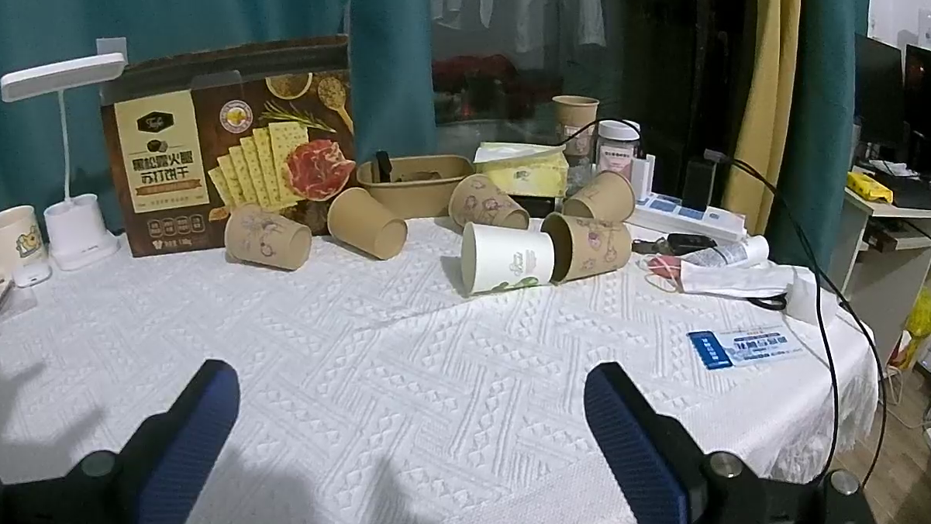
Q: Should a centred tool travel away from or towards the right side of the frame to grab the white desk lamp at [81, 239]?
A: away from
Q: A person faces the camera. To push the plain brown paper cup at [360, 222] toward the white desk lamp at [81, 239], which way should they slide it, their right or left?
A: right
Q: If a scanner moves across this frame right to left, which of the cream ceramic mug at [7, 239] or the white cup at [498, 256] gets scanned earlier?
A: the white cup
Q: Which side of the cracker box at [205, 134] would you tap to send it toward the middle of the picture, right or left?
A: left
